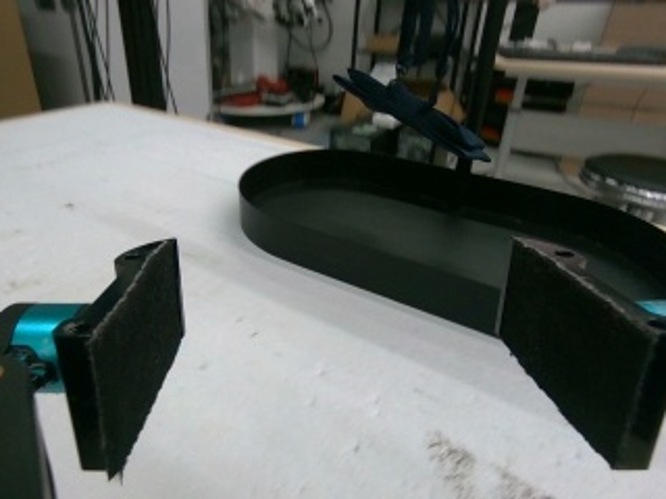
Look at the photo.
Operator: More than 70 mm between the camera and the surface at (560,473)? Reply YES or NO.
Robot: YES
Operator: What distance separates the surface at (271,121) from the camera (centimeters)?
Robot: 308.9 cm
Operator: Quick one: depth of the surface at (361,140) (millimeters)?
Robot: 1668 mm
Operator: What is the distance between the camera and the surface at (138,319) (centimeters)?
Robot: 7.7 cm
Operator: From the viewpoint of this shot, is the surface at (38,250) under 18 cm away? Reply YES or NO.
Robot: NO
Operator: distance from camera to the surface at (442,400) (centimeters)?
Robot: 20.5 cm
